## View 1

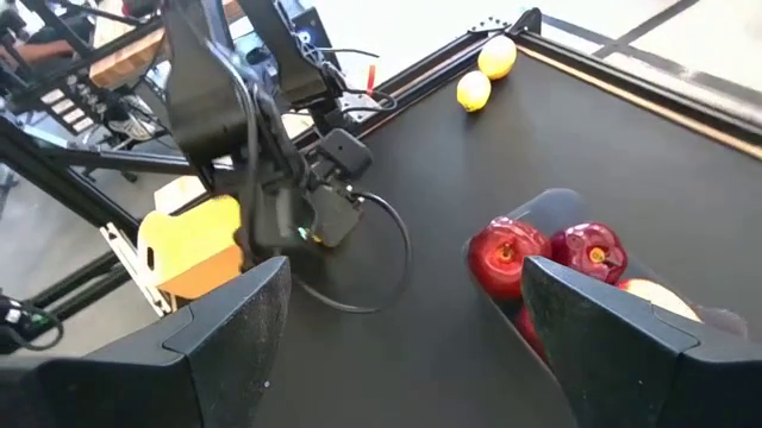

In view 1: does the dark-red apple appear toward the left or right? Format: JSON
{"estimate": "right"}

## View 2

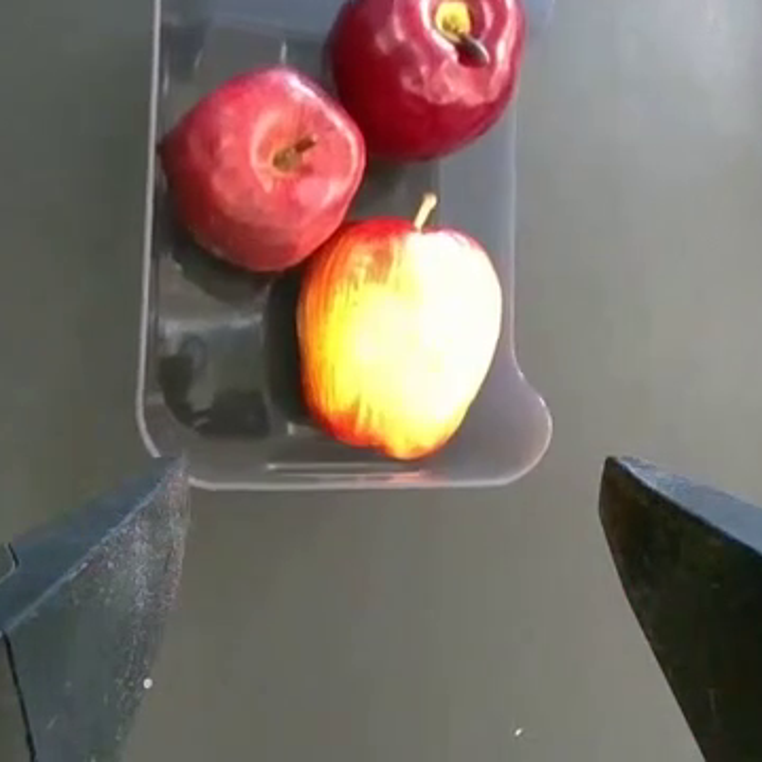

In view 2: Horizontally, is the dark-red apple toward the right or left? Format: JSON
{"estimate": "left"}

